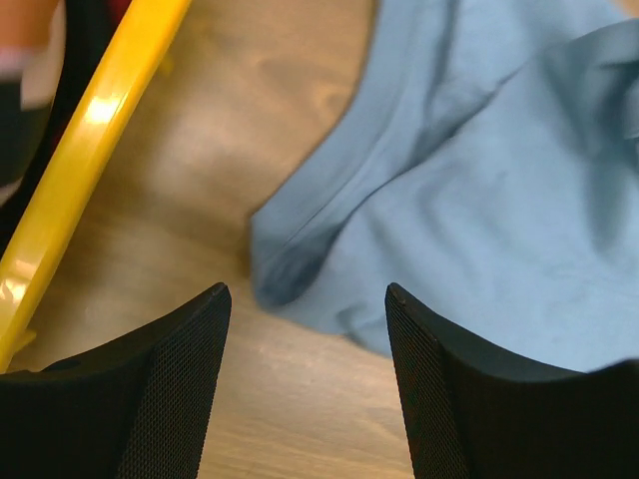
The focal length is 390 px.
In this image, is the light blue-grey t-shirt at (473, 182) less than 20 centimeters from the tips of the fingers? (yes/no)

Yes.

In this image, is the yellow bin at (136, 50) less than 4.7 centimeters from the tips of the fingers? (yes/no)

No.

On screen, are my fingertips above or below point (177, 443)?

Above.

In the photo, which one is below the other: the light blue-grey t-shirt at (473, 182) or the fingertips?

The fingertips.

